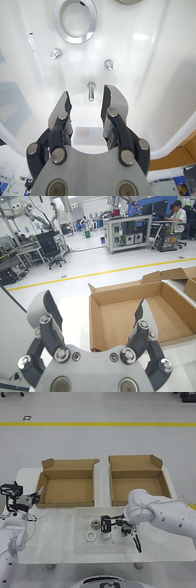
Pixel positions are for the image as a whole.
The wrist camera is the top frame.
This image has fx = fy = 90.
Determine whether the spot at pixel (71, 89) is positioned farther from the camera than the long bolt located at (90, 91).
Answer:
Yes
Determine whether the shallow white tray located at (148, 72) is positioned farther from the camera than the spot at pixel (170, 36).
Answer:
Yes
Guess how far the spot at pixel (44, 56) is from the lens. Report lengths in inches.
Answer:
It's 5.1 inches away.
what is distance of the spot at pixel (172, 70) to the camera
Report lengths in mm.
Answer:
152 millimetres.
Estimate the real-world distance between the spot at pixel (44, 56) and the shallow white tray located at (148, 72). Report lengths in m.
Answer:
Straight line: 0.168 metres.
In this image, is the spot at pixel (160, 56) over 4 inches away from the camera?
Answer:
Yes
